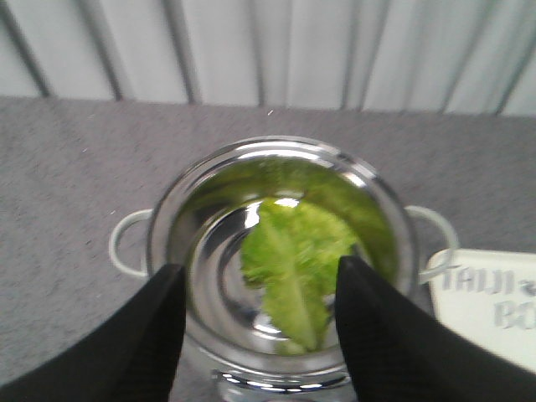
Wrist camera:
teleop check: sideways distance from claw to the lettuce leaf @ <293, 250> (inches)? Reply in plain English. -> In the left-right direction, the lettuce leaf @ <293, 250> is displaced from the claw by 1.6 in to the right.
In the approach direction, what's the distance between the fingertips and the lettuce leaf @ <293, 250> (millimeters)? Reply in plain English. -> Looking down the gripper's axis, the fingertips are behind the lettuce leaf @ <293, 250> by 259 mm.
